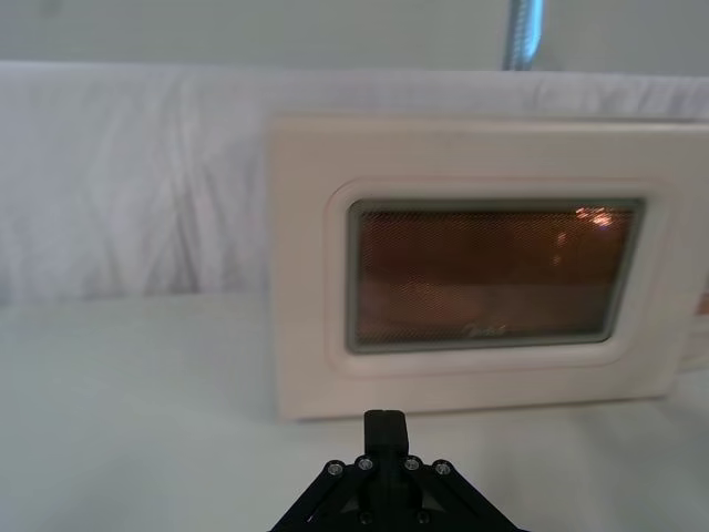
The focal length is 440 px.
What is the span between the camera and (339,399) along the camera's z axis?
1.185 feet

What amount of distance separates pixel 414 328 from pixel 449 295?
39mm

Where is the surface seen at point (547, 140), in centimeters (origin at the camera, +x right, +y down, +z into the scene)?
(13.6, -9.1, 31.1)

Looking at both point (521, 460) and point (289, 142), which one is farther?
point (521, 460)

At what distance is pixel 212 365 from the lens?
0.463m

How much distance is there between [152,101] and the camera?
1.921 feet

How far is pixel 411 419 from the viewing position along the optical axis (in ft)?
1.263

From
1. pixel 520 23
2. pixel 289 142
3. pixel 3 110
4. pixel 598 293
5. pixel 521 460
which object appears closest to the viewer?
pixel 289 142

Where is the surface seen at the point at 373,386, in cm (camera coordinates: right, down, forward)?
(1.3, 9.8, 36.3)

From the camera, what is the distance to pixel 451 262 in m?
0.336

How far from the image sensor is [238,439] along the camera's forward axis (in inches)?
14.42

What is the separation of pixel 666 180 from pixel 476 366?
211 mm

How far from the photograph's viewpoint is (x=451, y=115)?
0.303m

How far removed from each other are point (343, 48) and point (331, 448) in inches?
29.25

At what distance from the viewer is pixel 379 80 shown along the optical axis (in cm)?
62.6

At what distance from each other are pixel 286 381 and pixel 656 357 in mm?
340

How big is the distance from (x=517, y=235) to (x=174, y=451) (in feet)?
1.061

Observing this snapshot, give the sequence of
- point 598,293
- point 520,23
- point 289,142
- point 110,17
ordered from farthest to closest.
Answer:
point 520,23 > point 110,17 > point 598,293 > point 289,142

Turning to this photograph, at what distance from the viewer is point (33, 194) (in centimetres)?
59.0

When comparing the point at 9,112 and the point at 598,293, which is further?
the point at 9,112

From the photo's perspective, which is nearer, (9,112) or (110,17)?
(9,112)

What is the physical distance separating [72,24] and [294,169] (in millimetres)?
727

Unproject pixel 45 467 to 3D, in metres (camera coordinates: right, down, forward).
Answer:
(-0.242, 0.155, 0.338)
